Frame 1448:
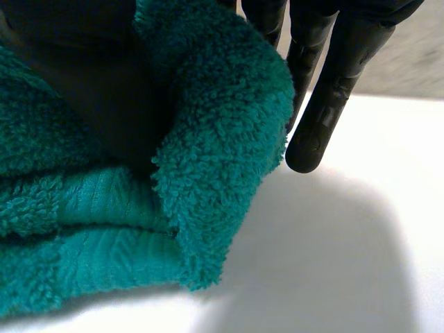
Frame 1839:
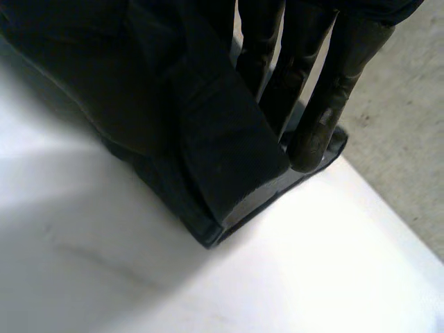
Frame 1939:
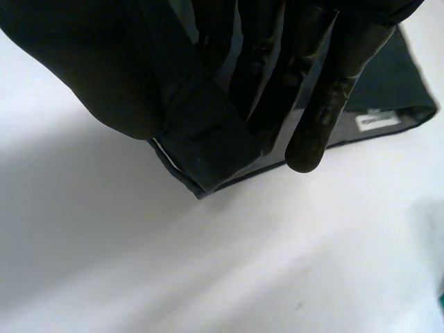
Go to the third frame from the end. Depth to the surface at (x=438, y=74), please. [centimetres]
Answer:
roughly 47.3 cm
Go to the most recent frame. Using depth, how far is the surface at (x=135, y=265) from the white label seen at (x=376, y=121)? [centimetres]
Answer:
roughly 27.2 cm
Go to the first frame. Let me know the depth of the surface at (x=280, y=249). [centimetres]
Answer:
roughly 30.4 cm
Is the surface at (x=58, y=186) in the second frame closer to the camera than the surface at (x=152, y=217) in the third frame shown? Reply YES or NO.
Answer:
YES
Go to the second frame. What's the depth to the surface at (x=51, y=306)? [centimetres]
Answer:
roughly 8.6 cm
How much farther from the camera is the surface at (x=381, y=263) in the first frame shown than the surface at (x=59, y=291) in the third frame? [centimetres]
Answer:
13.9 cm
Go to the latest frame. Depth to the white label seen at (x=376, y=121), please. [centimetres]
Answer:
roughly 28.9 cm
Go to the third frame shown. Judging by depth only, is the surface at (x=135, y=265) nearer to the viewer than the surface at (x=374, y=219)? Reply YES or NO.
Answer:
YES
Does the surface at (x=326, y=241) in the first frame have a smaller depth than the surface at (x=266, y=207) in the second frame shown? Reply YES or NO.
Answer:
NO
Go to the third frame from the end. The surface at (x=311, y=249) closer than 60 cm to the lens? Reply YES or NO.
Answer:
YES
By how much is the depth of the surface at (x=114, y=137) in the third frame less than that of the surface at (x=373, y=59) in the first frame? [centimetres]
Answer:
34.0 cm
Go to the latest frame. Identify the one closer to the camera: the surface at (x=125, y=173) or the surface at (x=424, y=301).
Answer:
the surface at (x=125, y=173)
